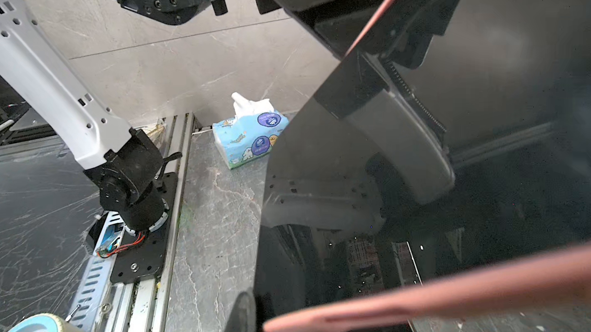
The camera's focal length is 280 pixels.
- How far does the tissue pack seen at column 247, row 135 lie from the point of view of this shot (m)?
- Around 0.518m.
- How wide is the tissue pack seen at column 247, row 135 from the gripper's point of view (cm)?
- Around 8.0cm.
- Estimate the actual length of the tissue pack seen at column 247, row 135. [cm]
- Around 14.0cm.
